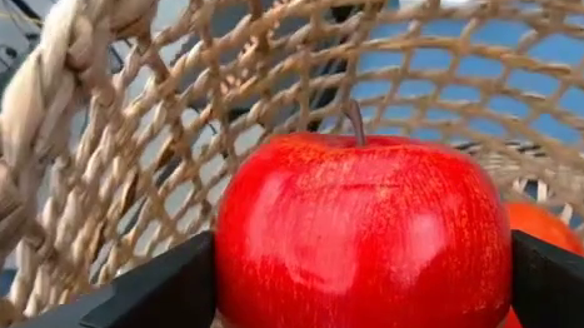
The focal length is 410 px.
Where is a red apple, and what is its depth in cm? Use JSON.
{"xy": [360, 268], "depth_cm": 8.0}
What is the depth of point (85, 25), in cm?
9.8
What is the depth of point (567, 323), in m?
0.080
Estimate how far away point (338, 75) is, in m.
0.209
